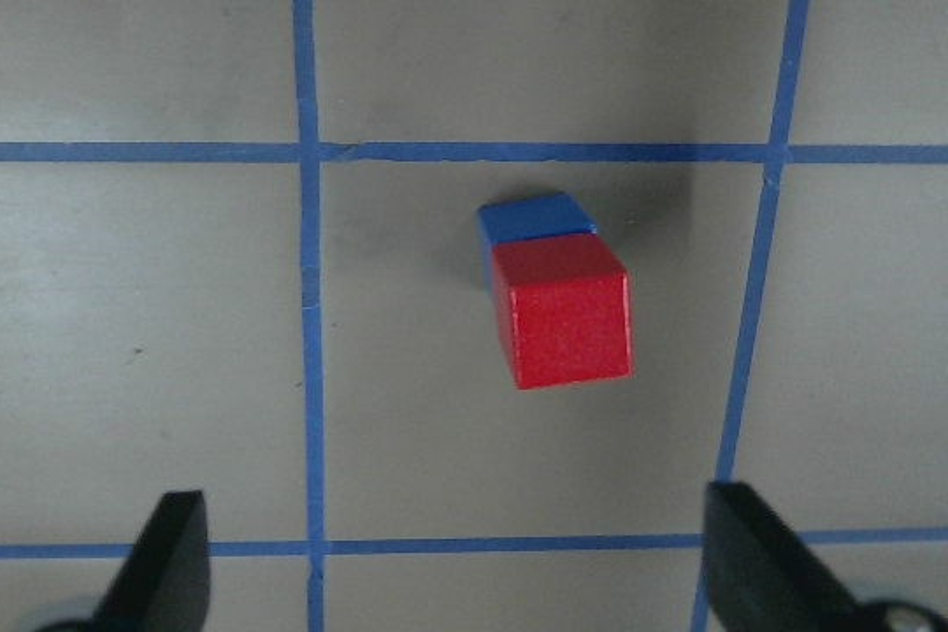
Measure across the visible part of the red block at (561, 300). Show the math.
Actual span ≈ 6.4 cm
Edge pixels: (554, 237), (571, 381)
Span in the image = √((571 − 554)² + (381 − 237)²) = 145 px
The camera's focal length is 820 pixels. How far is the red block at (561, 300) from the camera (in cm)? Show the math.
Depth = focal length × actual span / span in the image = 820 × 6.4 / 145 = 36.2 cm
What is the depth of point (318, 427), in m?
0.453
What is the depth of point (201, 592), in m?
0.140
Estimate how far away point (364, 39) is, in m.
0.389
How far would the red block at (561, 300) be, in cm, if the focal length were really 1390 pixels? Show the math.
Depth = focal length × actual span / span in the image = 1390 × 6.4 / 145 = 61.4 cm
